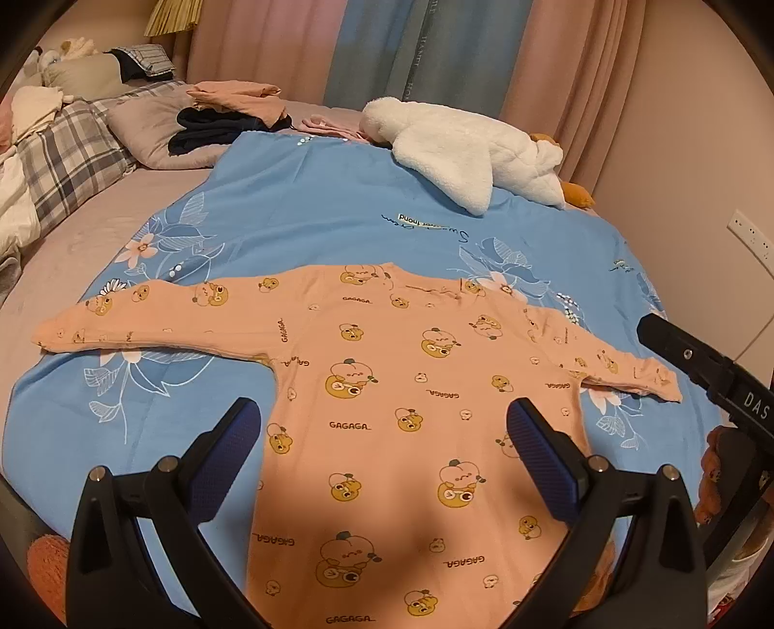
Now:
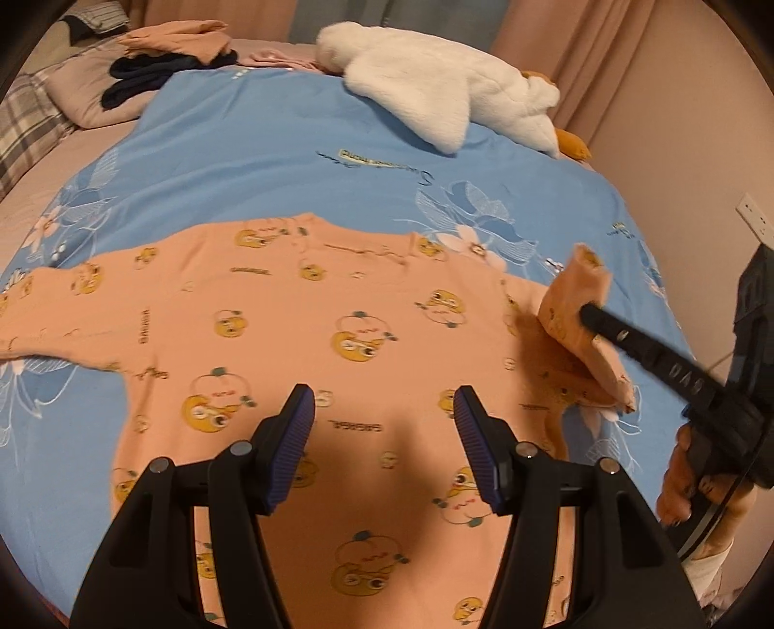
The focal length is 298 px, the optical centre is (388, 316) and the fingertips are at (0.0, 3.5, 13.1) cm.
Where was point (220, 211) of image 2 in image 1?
[321, 256]
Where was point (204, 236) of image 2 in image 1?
[316, 274]
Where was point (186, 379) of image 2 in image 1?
[324, 365]
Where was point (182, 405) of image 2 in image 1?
[324, 382]
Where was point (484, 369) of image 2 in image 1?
[518, 363]
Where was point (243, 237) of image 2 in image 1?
[345, 277]
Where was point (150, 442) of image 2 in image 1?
[297, 406]
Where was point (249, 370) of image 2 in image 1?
[369, 361]
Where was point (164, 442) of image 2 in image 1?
[307, 406]
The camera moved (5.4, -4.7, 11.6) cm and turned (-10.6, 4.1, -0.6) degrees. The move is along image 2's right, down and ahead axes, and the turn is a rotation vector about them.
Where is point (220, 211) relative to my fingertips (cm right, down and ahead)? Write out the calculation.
Same point in image 1: (321, 256)
Lens distortion: too large to triangulate
Depth by eye ≈ 26.2 cm
Right of the camera ≈ -17.6 cm
Down from the camera ≈ -11.0 cm
From the fingertips = (right, down, depth) − fingertips = (-17.6, -11.0, 26.2) − (0.0, 3.5, 13.1) = (-17.6, -14.5, 13.1) cm
Is that point where the fingertips would close? no
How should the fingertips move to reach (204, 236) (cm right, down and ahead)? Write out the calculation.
Same point in image 1: (316, 274)
Lens distortion: too large to triangulate
Depth by eye ≈ 23.3 cm
Right of the camera ≈ -17.2 cm
Down from the camera ≈ -7.5 cm
From the fingertips = (right, down, depth) − fingertips = (-17.2, -7.5, 23.3) − (0.0, 3.5, 13.1) = (-17.2, -11.0, 10.2) cm
Is that point where the fingertips would close? no
